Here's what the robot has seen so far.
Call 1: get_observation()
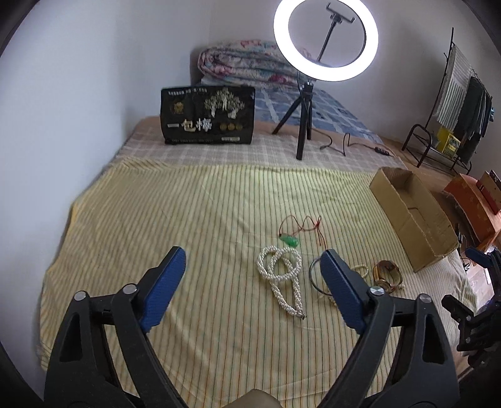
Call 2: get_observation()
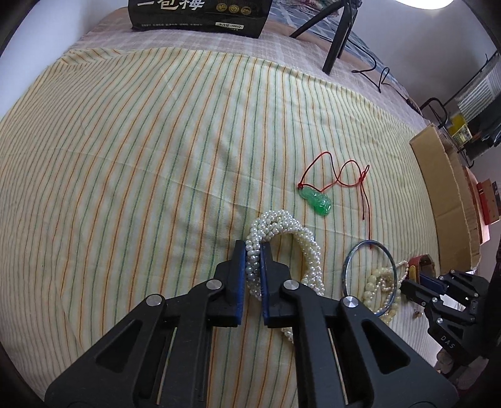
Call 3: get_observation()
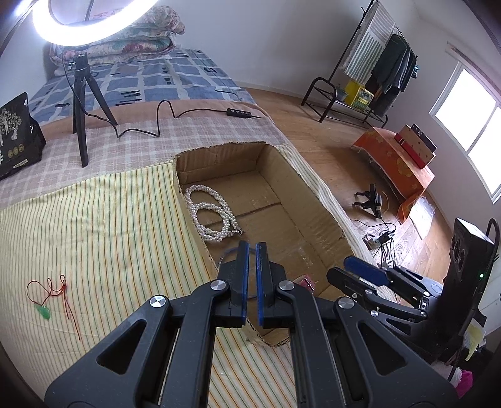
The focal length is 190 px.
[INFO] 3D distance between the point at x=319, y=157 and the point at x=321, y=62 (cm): 130
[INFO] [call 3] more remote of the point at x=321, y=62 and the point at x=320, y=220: point at x=321, y=62
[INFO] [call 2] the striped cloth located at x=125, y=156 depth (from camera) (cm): 12
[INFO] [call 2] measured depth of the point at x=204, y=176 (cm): 13
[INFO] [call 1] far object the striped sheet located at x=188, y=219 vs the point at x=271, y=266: striped sheet located at x=188, y=219
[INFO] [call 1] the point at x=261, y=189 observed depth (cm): 37
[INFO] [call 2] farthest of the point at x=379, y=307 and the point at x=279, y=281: point at x=379, y=307
